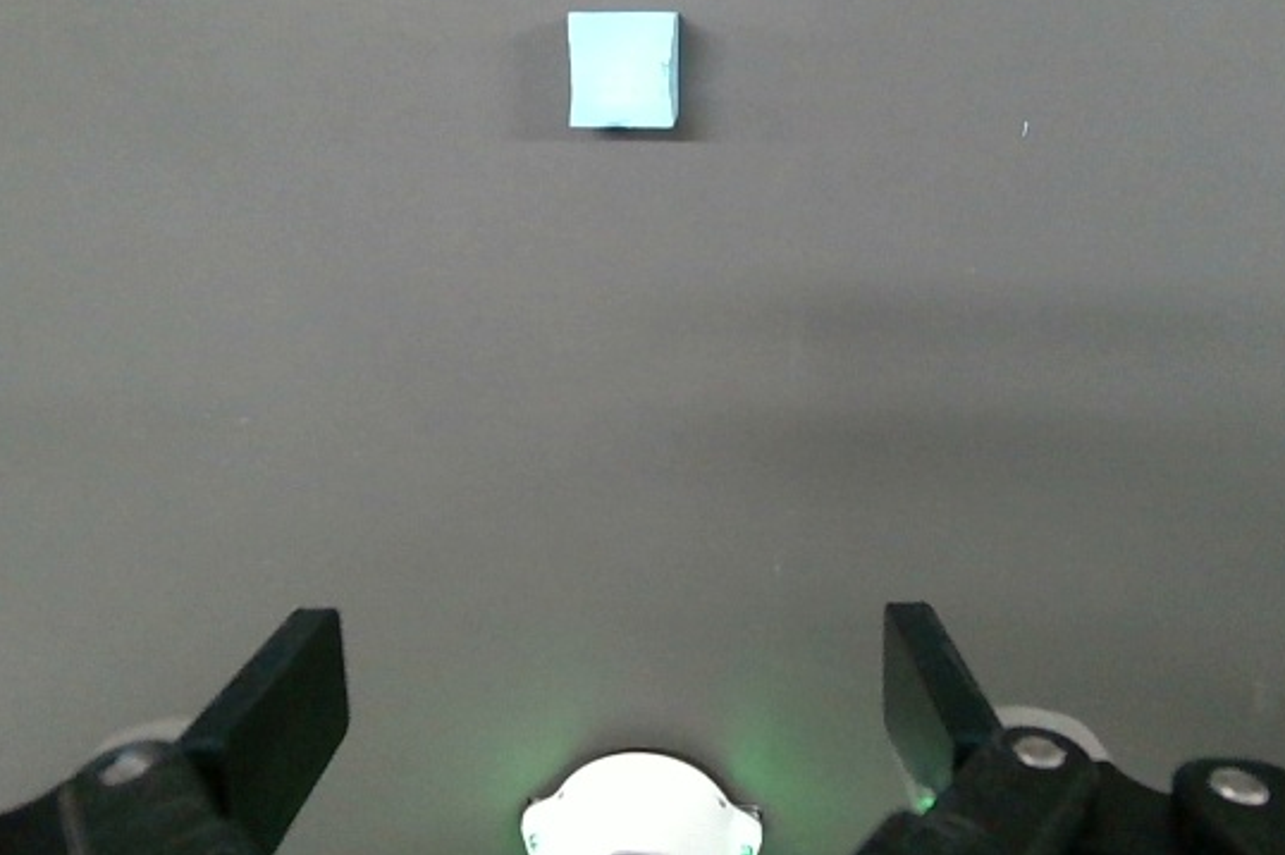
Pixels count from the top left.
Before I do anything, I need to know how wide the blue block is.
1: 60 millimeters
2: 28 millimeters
1

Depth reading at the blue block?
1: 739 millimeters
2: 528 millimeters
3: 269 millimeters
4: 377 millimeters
2

